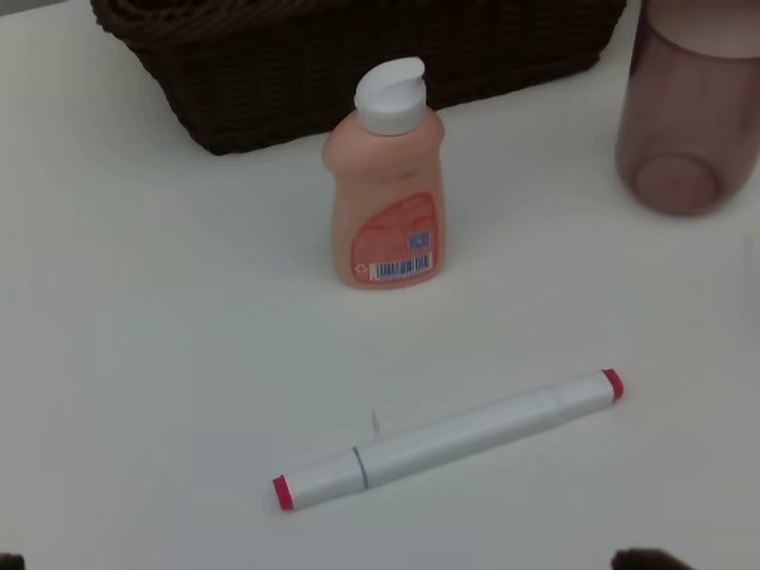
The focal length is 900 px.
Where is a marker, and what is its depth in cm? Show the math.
Pixel: (449, 437)
Opposite edges: (277, 495), (622, 384)
Size in the image = √((622 - 277)² + (495 - 384)²) = 362 px
True size ≈ 15.6 cm
Depth = focal length · true size / size in the image = 900 · 15.6 / 362 = 38.8 cm
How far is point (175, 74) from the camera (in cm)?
44.9
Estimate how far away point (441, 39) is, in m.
0.475
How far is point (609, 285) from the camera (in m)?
0.437
